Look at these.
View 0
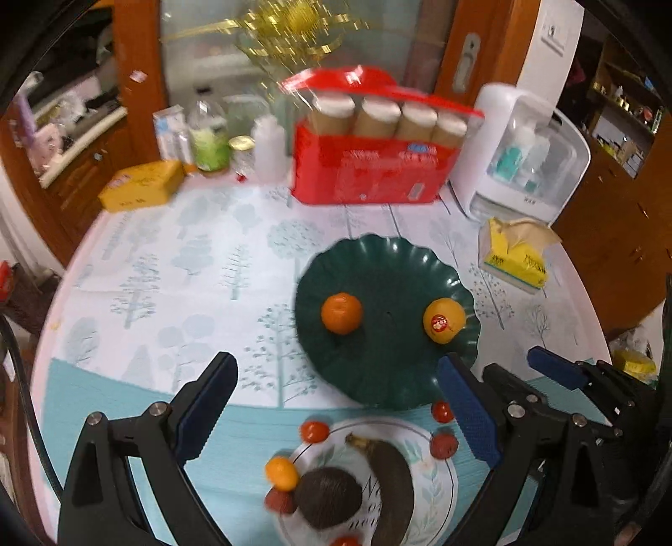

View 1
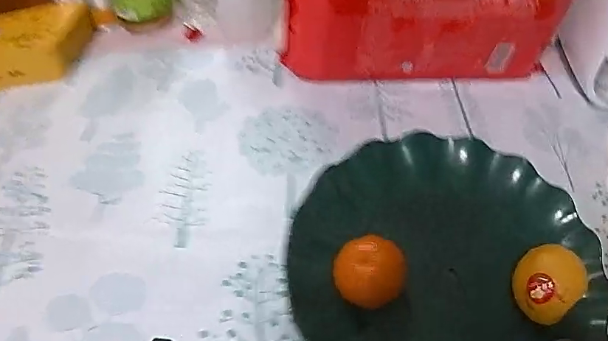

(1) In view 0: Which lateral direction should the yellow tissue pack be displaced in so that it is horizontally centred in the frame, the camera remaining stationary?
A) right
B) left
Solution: A
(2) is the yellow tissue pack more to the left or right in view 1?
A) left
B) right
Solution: A
